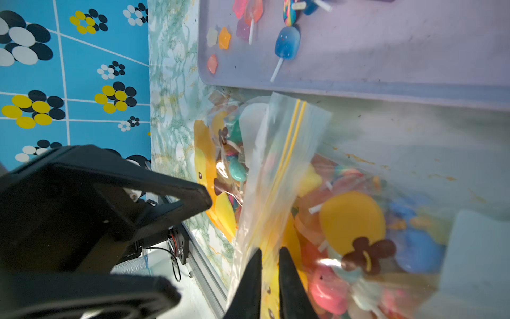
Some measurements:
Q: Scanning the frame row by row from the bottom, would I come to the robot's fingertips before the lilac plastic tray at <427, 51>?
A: Yes
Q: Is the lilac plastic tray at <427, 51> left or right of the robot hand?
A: Right
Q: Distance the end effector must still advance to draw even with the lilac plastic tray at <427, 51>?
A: Roughly 0.039 meters
